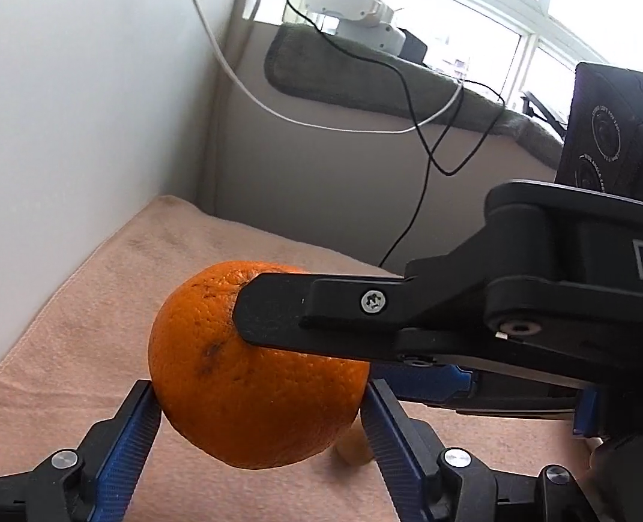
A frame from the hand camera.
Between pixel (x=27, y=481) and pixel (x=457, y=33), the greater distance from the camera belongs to pixel (x=457, y=33).
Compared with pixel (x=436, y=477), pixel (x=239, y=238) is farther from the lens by 0.244 m.
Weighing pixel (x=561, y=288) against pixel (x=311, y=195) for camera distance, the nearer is pixel (x=561, y=288).
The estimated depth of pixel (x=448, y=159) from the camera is 0.424 m.
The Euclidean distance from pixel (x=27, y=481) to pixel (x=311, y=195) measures 0.437 m.
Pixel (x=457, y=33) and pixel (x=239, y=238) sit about 1.143 m from each other.
